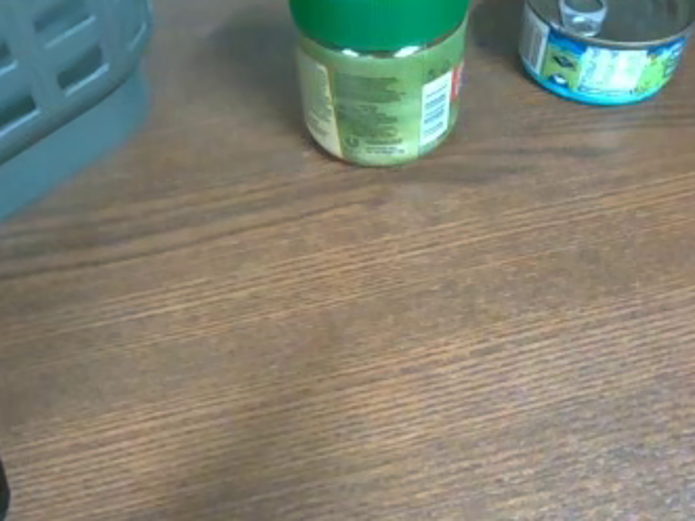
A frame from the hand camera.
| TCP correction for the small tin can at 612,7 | 10.9 cm to the right, 2.9 cm up. |
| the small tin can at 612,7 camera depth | 29.9 cm. |
